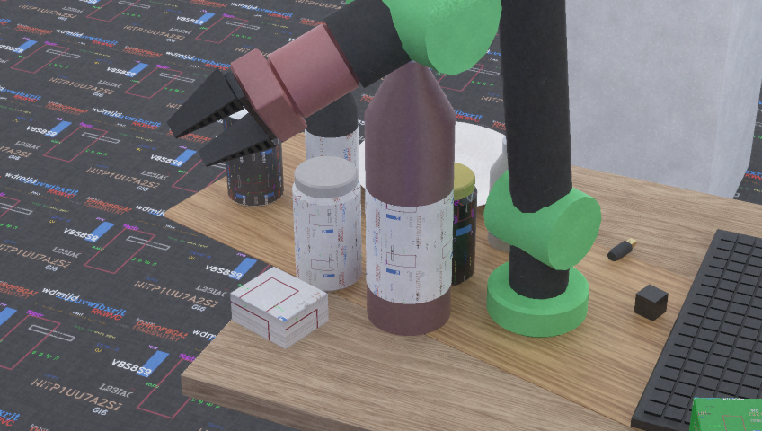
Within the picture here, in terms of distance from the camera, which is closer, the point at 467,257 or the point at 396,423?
the point at 396,423

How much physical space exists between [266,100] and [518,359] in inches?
20.21

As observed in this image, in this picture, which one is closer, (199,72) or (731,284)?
(731,284)

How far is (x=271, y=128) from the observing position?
111.7 centimetres

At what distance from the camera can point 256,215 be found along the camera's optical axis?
5.606ft

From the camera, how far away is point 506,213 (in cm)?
146.6

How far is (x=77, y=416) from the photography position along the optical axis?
2685mm

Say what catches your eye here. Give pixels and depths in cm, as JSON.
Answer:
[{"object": "jar", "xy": [327, 223], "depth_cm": 152.3}, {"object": "bottle", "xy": [409, 202], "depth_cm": 142.4}]

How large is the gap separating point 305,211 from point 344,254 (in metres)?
0.07

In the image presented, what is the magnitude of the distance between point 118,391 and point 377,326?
1.33 metres

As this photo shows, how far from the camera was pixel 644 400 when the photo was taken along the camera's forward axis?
4.589ft

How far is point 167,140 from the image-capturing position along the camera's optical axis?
11.687ft

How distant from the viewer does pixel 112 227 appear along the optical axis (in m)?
3.23

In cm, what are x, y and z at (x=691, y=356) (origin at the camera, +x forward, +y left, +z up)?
(145.1, -30.5, -13.8)

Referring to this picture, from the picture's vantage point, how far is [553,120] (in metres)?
1.38

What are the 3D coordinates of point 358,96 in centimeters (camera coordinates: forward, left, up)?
(375.3, 5.6, 30.3)

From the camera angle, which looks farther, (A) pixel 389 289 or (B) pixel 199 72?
(B) pixel 199 72

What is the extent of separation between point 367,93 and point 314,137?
7.036 ft
